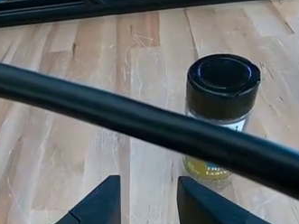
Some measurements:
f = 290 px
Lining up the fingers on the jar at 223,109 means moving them 5.0 centimetres to the right and 1.1 centimetres up.
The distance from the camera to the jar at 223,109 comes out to 17.4 centimetres.
